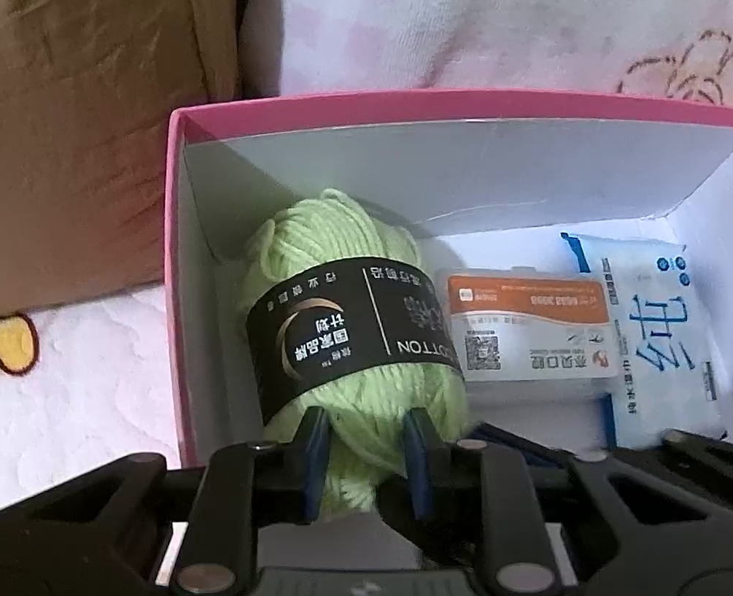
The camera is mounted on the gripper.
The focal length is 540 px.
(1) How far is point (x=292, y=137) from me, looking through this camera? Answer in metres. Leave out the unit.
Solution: 0.186
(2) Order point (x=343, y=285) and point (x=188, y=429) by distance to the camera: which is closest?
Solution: point (x=188, y=429)
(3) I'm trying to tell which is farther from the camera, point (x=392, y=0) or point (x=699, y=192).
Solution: point (x=699, y=192)
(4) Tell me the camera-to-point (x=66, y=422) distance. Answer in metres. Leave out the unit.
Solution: 0.216
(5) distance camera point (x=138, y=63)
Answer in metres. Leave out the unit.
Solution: 0.152
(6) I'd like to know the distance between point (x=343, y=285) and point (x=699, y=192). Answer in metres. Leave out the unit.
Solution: 0.240
